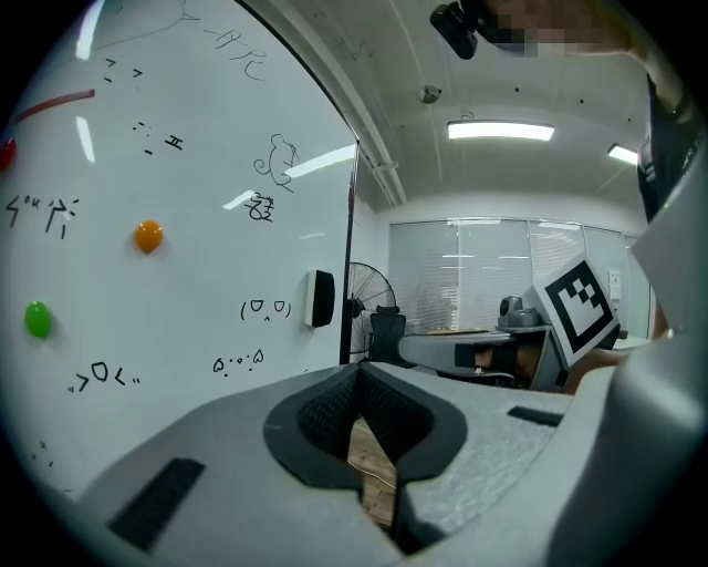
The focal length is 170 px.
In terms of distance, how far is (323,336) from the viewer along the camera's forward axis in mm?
379

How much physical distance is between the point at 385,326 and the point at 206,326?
2.15m

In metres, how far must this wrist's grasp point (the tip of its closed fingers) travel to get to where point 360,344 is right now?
2.18

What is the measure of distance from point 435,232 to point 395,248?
0.71 meters

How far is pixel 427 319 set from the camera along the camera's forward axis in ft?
8.09

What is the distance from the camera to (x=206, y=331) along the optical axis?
0.16 meters

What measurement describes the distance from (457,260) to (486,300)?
755mm

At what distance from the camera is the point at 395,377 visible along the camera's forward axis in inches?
3.33

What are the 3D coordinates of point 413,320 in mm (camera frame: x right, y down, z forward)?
(934, 624, 2549)

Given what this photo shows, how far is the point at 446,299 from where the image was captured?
2.37 metres

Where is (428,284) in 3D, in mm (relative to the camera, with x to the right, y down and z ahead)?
(1162, 38, 2496)

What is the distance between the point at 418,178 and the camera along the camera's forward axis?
8.409 feet

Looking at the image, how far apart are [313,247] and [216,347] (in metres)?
0.25

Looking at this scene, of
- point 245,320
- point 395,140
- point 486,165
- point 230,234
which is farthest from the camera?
point 486,165

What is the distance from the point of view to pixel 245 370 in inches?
8.02

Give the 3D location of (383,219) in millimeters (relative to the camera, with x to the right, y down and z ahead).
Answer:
(507, -1097, 2833)

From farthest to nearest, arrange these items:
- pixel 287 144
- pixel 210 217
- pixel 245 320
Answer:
pixel 287 144
pixel 245 320
pixel 210 217

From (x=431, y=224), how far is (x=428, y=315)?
147.4 cm

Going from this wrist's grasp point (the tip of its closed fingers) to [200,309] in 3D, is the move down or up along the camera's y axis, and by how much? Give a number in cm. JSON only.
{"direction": "up", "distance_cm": 2.0}

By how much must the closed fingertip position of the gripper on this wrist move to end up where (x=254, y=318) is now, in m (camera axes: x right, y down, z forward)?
(-0.157, 0.002, 0.115)

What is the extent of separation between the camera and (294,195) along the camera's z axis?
0.927 feet

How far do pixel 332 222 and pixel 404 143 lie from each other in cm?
286.6

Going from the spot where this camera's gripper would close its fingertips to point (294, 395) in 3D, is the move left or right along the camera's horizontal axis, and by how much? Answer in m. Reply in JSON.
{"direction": "left", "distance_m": 0.034}

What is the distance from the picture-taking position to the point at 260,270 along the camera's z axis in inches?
9.18

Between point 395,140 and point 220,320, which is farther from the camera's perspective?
point 395,140

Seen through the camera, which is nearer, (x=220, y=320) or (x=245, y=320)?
(x=220, y=320)

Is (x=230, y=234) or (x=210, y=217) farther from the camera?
(x=230, y=234)
